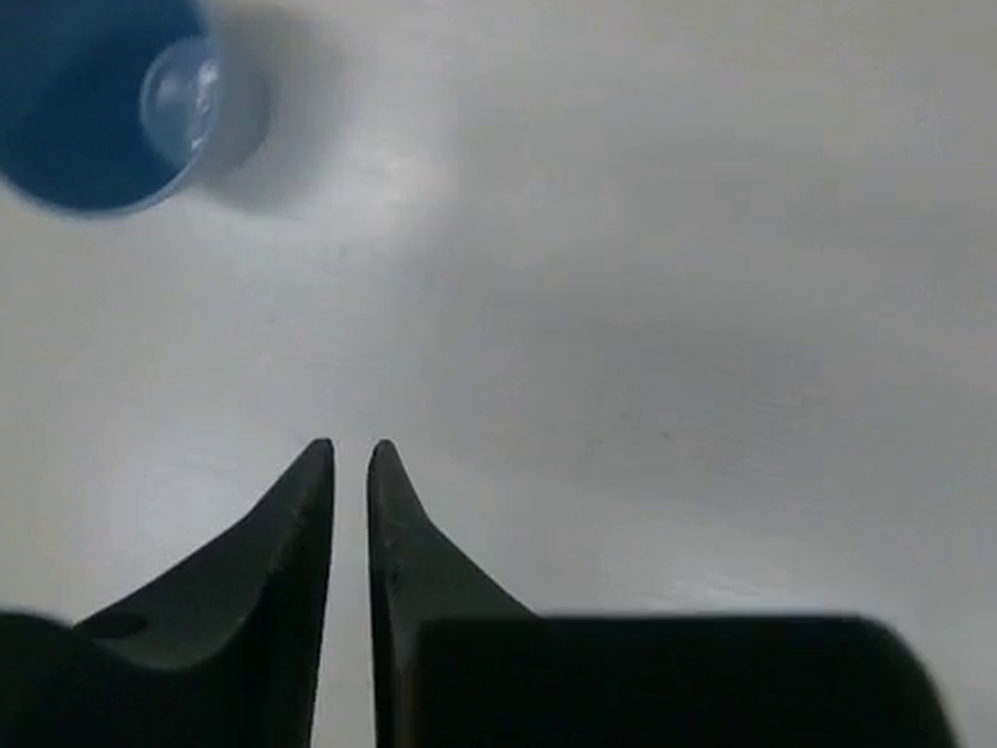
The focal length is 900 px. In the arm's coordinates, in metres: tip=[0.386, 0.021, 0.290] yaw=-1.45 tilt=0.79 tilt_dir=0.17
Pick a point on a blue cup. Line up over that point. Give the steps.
Blue cup: at (97, 72)
Spot straight below the gripper: (403, 335)
Offset right in the picture ≈ -0.124 m
Offset up in the picture ≈ 0.109 m
Picture right, in the arm's axes = (cos(yaw), sin(yaw)) = (cos(-1.45), sin(-1.45)) = (0.121, -0.993)
Picture up, in the arm's axes = (-sin(yaw), cos(yaw)) = (0.993, 0.121)
Move = offset right × picture right + offset up × picture up = -0.124 × (0.121, -0.993) + 0.109 × (0.993, 0.121) = (0.093, 0.136) m
Target = tip + move = (0.386, 0.021) + (0.093, 0.136) = (0.479, 0.157) m
Distance to move = √(0.093² + 0.136²) = 0.165 m
Lined up to begin with (within 0.02 m)? 0.165 ≥ 0.02, so no
